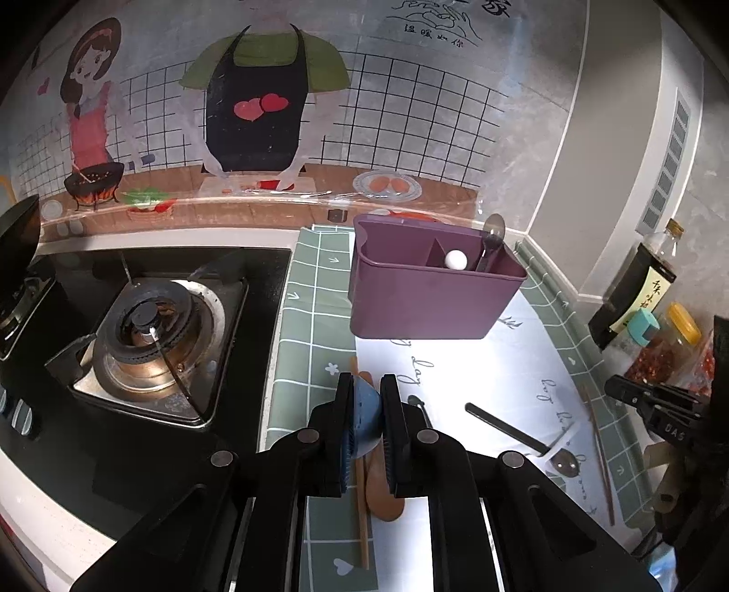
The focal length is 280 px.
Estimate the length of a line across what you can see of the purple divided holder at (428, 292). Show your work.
Real span ≈ 13.8 cm
Edges: (434, 340), (441, 222)
Apparent span = √((441 − 434)² + (340 − 222)²) = 118 px
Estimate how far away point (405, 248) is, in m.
0.315
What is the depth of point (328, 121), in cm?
35.5
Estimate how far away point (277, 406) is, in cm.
22.8
